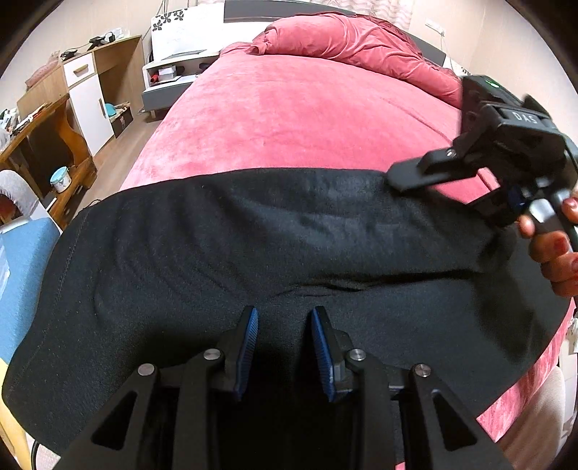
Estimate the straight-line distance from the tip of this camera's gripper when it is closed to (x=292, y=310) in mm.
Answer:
8

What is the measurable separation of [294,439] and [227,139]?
0.992 feet

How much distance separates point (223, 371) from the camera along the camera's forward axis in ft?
0.226

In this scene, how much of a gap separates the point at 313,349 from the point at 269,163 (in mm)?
185

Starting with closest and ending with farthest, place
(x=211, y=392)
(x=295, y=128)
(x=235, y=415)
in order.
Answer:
(x=211, y=392) → (x=235, y=415) → (x=295, y=128)

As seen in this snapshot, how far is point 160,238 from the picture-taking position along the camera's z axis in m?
0.132

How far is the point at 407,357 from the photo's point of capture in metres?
0.112

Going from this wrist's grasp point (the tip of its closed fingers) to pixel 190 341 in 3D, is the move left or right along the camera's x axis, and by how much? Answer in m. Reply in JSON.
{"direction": "left", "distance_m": 0.051}

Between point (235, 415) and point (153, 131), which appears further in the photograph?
point (153, 131)

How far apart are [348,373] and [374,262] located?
90mm

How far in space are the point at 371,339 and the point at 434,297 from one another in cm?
6.8

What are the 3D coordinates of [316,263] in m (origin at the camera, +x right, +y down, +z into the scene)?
(0.020, 0.007, 0.135)

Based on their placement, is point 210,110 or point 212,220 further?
point 210,110

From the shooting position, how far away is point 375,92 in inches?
17.72

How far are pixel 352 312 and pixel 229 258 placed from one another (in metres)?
0.082

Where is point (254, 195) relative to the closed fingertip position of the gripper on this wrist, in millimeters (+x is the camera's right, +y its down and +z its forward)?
(-22, -76, 28)

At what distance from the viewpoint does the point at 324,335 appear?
88 millimetres

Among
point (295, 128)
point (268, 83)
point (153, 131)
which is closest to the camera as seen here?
point (295, 128)

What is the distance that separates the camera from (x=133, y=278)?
4.57 inches

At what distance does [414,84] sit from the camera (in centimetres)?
76.5

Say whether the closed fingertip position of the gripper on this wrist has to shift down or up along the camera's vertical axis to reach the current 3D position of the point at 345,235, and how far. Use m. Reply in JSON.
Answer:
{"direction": "up", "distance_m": 0.045}

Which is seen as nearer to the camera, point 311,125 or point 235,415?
point 235,415

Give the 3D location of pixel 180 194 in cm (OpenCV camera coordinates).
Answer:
(-8.0, -4.3, 15.2)

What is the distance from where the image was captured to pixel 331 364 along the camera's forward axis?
69mm

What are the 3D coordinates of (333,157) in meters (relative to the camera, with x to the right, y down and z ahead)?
(0.057, -0.109, 0.238)

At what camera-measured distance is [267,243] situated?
0.456 ft

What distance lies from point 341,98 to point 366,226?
36.4cm
